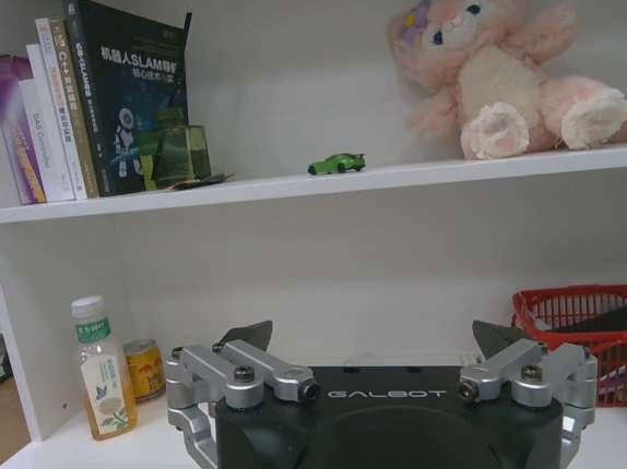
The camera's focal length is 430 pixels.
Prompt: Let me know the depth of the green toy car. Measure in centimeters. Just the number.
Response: 54.3

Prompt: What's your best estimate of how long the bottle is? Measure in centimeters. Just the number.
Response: 20.4

